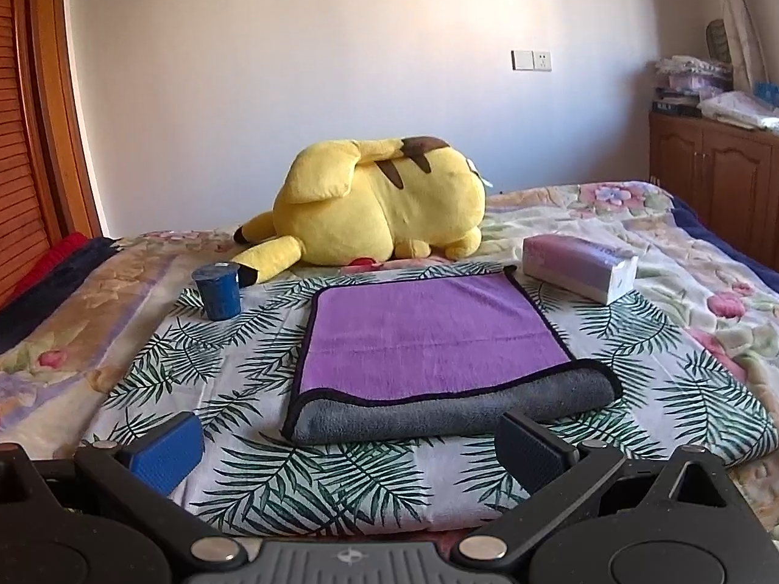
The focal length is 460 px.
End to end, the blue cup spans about 79 millimeters.
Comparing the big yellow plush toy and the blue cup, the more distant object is the big yellow plush toy.
